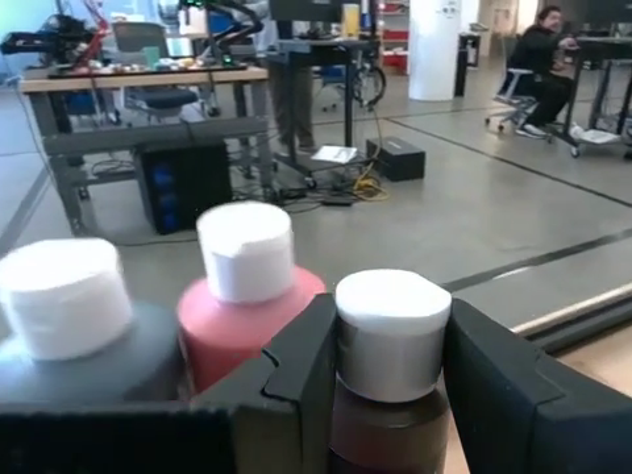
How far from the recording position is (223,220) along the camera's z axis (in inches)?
5.22

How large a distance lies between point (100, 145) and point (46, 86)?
34.8 centimetres

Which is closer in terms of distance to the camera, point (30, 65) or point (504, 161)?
point (30, 65)

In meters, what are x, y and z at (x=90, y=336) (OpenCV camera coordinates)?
(-0.057, 0.025, 0.112)

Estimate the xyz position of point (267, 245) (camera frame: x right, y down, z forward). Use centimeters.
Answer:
(-1.4, 0.3, 12.8)

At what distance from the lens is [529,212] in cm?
256.7

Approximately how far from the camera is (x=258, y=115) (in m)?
2.788

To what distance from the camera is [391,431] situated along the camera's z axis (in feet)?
0.292

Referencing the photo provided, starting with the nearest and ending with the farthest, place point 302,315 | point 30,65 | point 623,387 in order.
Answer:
point 302,315
point 623,387
point 30,65

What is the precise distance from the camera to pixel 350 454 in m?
0.094

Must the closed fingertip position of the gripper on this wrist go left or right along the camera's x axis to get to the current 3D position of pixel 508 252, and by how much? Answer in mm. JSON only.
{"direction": "right", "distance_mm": 984}

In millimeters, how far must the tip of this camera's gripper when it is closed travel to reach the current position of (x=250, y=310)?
44

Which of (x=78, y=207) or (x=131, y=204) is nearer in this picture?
(x=78, y=207)

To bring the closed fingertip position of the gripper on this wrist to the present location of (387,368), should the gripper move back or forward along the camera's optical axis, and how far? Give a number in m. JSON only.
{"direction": "back", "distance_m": 0.020}

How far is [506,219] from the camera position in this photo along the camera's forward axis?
250.3cm

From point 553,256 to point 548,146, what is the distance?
2.183 m

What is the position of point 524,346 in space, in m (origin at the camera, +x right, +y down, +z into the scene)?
(0.038, 0.020, 0.075)

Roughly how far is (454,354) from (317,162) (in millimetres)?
3186

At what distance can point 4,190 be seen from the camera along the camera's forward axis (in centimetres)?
312.8

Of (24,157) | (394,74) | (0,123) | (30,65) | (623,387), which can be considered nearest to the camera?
(623,387)

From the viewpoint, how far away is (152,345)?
12.0 centimetres

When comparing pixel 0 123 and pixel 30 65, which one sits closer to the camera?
pixel 30 65

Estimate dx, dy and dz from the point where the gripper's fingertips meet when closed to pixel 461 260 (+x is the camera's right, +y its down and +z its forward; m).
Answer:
(0.715, 0.096, 1.985)

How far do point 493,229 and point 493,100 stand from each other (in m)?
3.864

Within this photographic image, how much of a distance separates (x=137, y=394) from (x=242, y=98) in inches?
116.65

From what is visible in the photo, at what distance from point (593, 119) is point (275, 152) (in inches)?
121.84

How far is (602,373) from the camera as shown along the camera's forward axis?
0.282 metres
